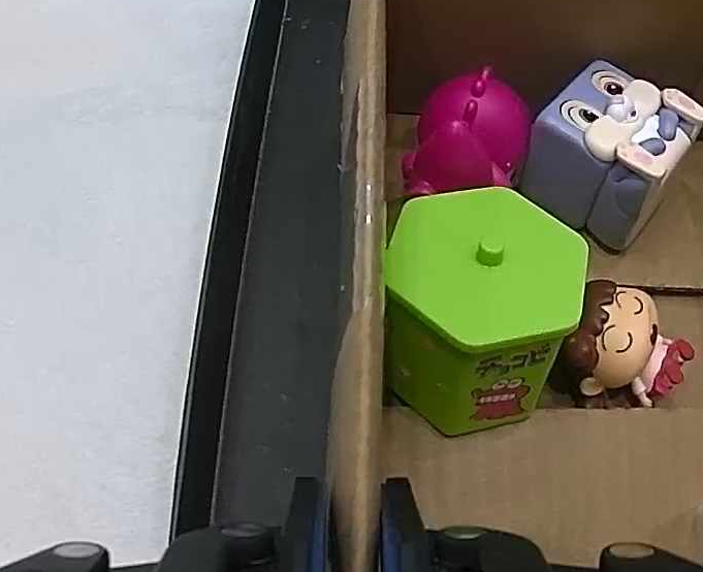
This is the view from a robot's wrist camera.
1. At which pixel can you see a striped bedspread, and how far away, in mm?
not in this picture
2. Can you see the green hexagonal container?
yes
